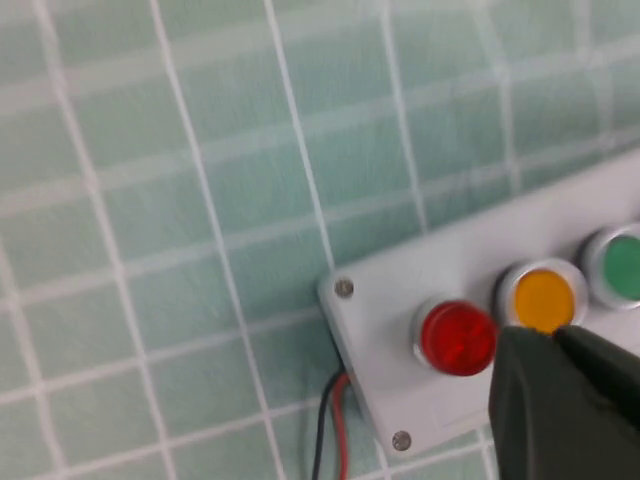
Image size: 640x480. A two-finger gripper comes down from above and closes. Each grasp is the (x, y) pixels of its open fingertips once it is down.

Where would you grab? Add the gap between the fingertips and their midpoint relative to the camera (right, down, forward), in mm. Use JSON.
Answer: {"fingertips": [[397, 326], [498, 338]], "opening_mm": 37, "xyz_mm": [48, 30, 217]}

